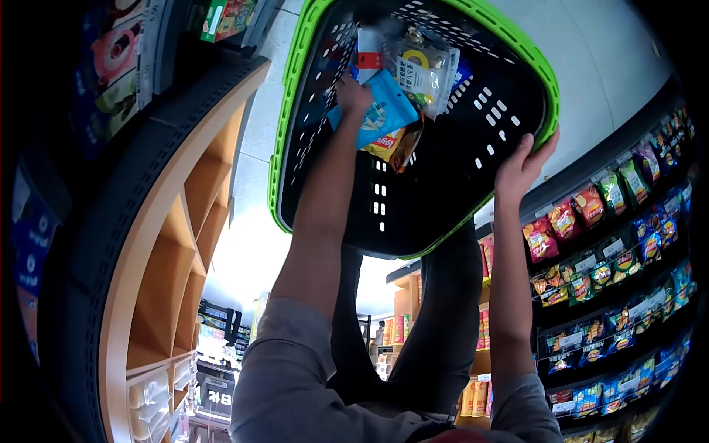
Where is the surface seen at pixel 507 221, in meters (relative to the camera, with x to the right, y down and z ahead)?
(0.226, -0.012, 0.292)

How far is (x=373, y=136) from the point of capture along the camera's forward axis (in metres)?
0.565

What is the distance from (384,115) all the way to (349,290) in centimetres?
43.2

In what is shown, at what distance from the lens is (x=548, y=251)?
752 mm

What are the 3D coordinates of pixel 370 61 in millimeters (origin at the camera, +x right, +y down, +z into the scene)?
(29, -398, 431)

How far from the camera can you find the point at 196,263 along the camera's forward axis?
66.5 centimetres

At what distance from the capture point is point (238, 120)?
587 millimetres

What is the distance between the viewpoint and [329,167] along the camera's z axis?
1.048ft

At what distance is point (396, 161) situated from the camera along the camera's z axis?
0.598m

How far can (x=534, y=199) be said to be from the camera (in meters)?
0.838

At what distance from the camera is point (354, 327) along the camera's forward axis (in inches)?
19.91

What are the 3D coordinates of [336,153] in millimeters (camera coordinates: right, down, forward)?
(-33, -116, 333)

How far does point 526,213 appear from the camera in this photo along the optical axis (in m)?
0.844
